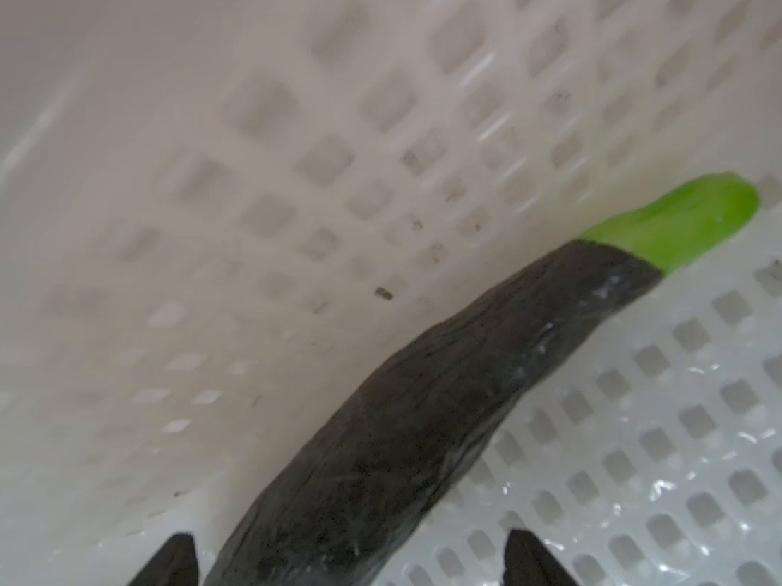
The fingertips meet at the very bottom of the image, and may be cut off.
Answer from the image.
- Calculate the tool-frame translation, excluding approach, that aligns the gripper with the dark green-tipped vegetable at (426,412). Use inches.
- 0.6 inches right; 0.9 inches up
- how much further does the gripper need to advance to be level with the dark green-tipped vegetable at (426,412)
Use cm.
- 1.4 centimetres
